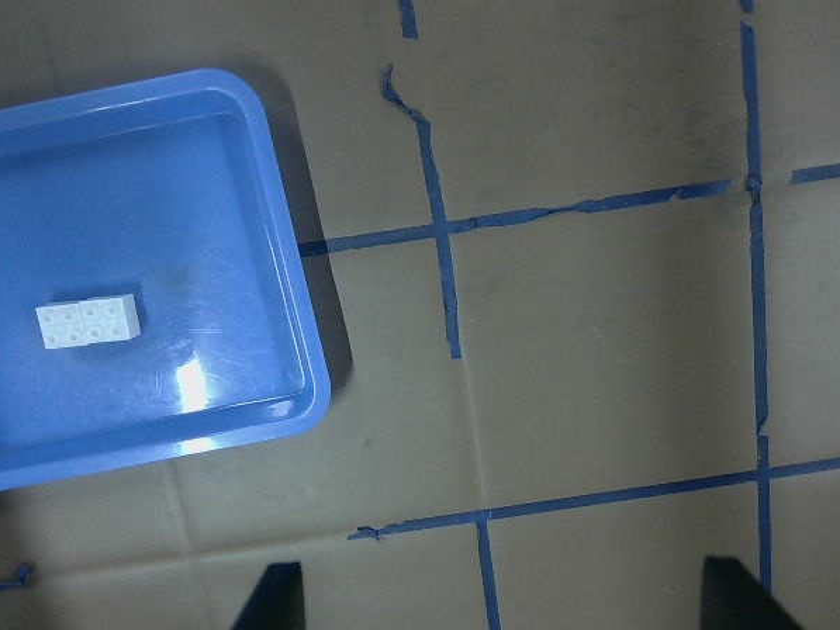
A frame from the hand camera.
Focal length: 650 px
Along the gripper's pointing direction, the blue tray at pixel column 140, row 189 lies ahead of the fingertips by 33.6 cm.
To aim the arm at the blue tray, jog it 24.1 cm left and 13.1 cm up.
